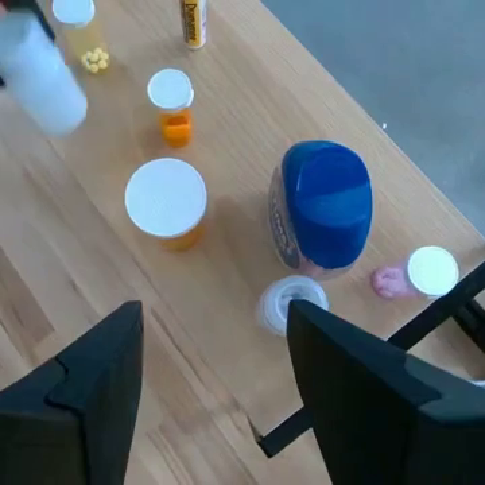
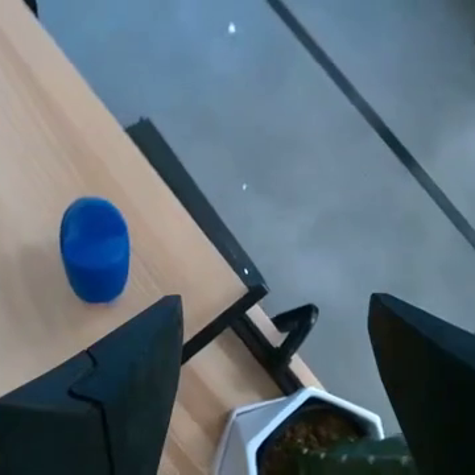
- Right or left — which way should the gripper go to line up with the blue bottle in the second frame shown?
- left
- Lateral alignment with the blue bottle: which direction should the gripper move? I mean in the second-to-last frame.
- right
